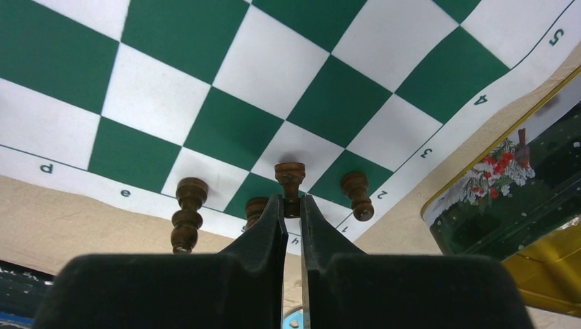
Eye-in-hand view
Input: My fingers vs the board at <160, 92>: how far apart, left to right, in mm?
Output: left 57 mm
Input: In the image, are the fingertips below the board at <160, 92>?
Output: yes
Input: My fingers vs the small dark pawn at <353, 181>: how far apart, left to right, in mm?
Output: right 34 mm
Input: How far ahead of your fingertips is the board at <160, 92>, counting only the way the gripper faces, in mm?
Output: about 24 mm
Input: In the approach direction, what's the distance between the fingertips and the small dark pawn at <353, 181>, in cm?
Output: about 1.7 cm
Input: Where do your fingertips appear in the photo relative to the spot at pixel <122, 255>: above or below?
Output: above
